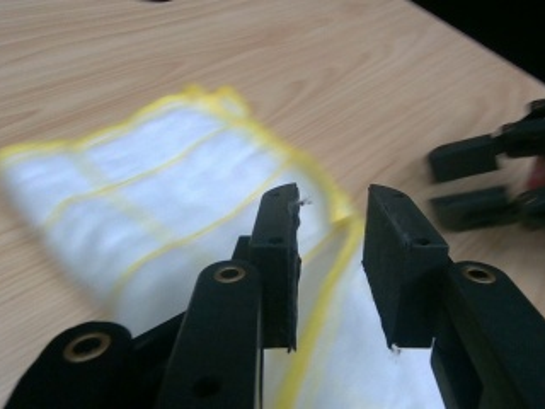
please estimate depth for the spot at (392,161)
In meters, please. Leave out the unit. 0.246
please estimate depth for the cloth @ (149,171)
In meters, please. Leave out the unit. 0.211
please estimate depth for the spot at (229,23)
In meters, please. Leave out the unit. 0.317
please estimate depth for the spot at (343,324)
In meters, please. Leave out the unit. 0.172
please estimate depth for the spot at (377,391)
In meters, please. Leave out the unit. 0.157
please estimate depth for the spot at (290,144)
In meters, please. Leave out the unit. 0.240
